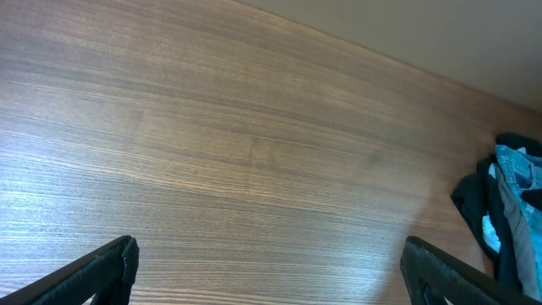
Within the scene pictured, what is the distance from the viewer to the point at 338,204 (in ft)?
1.451

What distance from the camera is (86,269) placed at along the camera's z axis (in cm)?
7.0

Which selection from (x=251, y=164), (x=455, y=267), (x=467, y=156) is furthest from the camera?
(x=467, y=156)

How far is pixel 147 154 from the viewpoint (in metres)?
0.365

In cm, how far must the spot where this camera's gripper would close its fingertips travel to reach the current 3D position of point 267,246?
29.8

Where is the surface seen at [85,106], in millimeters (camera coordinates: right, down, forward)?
(-245, -62, 359)

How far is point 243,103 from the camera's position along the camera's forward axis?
44.8 cm

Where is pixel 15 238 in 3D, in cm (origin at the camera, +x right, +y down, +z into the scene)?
(-27.0, 9.0, 28.7)

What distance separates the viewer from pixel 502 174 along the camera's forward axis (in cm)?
58.0

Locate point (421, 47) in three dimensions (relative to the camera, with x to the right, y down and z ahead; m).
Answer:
(0.331, -0.234, 0.602)

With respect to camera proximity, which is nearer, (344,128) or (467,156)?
(344,128)

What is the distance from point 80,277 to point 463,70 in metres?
0.822

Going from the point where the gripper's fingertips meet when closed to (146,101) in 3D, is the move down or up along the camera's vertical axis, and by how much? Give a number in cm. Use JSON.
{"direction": "up", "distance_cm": 10.8}

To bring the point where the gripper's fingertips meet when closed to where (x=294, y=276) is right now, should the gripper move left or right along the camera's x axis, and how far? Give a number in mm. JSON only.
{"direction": "right", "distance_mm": 32}

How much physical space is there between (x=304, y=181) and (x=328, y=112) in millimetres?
149

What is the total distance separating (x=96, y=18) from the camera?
0.409 meters

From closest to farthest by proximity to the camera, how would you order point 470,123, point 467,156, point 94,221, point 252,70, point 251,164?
point 94,221, point 251,164, point 252,70, point 467,156, point 470,123

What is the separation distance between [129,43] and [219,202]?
0.911ft

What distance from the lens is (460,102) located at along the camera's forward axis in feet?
2.206

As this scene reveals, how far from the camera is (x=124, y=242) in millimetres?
88

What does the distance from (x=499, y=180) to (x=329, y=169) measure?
40.5 cm

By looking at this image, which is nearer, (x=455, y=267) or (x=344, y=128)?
(x=455, y=267)

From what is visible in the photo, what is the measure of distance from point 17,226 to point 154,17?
34.7cm

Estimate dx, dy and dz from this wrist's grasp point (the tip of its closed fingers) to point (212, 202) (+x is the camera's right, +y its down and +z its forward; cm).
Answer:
(-8.0, 3.4, 27.8)

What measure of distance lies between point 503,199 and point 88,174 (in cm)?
73.3

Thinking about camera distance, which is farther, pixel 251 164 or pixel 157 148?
pixel 251 164

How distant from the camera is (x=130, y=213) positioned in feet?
1.094
